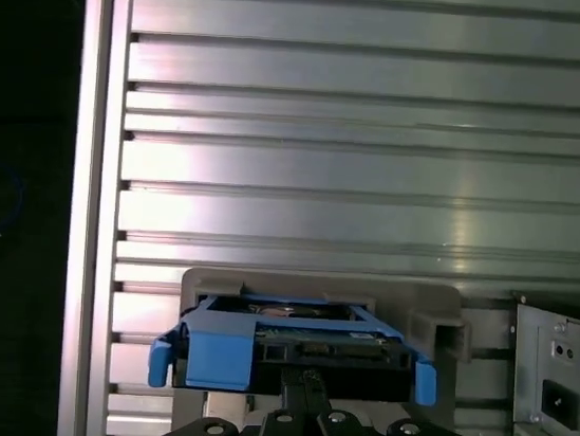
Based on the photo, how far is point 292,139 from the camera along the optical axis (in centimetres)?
33.3

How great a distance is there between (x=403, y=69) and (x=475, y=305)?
0.198m

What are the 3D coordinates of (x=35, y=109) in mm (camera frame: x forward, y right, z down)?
(1115, -696, -296)

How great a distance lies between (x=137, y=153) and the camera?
327 millimetres

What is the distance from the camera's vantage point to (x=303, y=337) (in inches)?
7.22

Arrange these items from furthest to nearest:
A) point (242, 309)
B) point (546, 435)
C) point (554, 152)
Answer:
point (554, 152) → point (546, 435) → point (242, 309)

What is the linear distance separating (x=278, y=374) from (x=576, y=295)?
0.952 ft

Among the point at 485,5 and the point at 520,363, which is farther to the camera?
the point at 485,5

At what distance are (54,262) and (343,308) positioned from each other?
1043 mm

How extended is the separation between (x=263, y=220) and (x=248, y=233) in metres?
0.015

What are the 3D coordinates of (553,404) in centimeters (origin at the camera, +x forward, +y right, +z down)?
(29.8, 18.8, 13.3)

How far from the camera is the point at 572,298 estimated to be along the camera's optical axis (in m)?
0.339

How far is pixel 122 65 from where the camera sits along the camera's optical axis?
12.94 inches

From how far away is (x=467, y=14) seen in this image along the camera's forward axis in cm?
34.4

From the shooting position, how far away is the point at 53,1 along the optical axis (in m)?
1.140

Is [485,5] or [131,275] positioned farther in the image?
[485,5]

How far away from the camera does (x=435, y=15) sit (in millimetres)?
343

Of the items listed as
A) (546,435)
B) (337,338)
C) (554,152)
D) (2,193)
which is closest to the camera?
(337,338)

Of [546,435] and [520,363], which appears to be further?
[520,363]

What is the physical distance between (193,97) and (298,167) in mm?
100

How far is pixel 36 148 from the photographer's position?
1.107 m

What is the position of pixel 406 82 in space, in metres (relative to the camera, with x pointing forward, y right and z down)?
(0.339, 0.093, -0.109)

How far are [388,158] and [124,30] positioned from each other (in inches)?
9.24
